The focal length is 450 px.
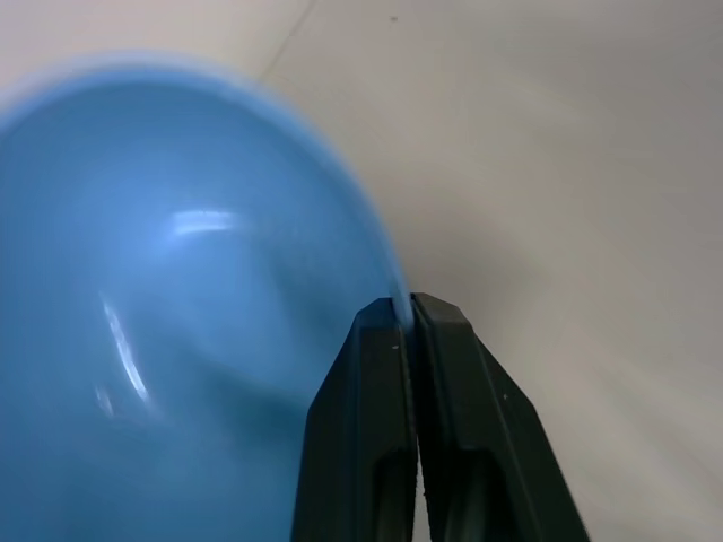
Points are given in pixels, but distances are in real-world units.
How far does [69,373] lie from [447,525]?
12.5 centimetres

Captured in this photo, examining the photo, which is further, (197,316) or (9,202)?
(197,316)

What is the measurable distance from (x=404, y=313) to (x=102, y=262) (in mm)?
103

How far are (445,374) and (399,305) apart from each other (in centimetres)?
2.0

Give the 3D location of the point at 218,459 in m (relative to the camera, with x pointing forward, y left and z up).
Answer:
(0.135, 0.043, -0.057)

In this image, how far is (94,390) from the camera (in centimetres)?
13.8

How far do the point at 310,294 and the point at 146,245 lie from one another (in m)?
0.055

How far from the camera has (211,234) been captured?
134mm

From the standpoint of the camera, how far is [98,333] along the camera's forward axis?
0.456 ft

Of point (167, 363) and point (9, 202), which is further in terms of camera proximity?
point (167, 363)

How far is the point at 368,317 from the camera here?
81 mm

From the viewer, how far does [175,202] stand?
129 mm

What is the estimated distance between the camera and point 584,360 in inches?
5.08

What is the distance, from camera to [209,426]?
0.448 feet

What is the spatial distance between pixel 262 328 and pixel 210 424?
3.5 cm

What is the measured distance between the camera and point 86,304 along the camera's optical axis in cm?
13.7

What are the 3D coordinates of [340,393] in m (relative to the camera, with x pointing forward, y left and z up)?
(0.067, 0.003, -0.018)

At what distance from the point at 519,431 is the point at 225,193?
9.9 cm

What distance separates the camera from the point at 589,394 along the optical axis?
12.7 cm

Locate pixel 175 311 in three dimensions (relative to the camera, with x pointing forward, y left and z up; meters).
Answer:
(0.141, 0.059, -0.012)
